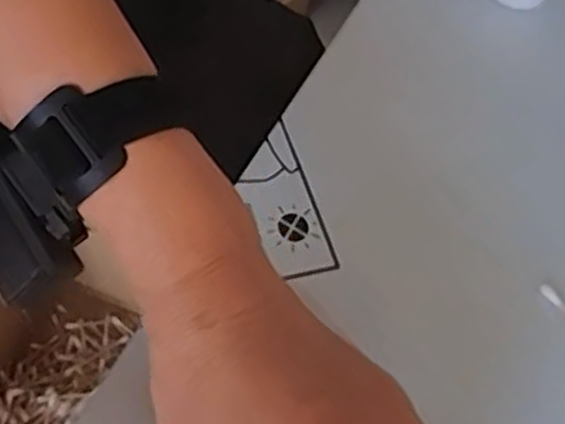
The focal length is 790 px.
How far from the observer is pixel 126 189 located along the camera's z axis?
0.259 meters

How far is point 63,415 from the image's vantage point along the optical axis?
26.99 inches

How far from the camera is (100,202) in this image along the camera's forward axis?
0.264 m

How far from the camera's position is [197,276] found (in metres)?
0.256

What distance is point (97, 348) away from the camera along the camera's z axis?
2.486 ft

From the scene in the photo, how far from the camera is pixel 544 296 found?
0.361 meters

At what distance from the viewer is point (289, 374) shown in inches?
9.77

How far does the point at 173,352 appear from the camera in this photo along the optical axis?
0.254 meters
